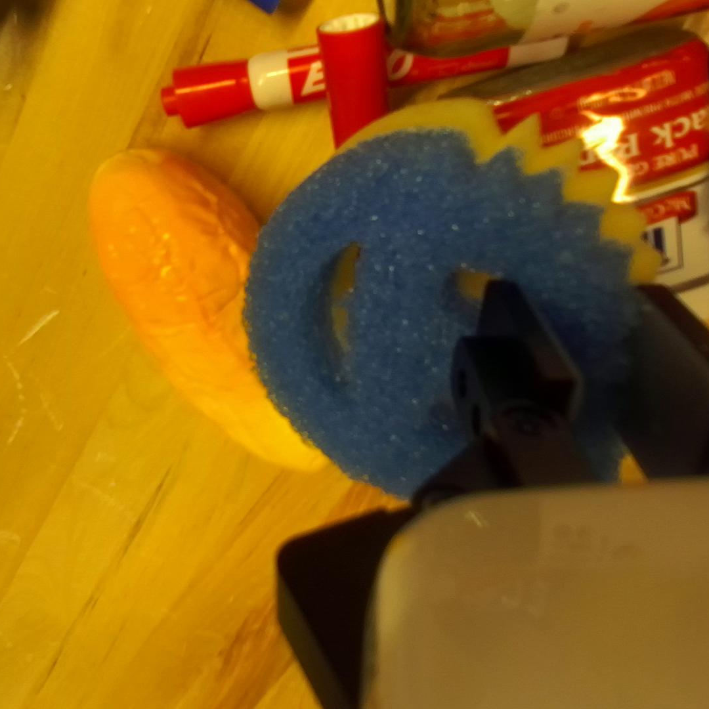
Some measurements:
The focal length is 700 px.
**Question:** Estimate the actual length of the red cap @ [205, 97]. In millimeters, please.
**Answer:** around 27 millimeters

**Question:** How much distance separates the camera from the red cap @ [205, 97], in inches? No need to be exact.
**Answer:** That's 8 inches.

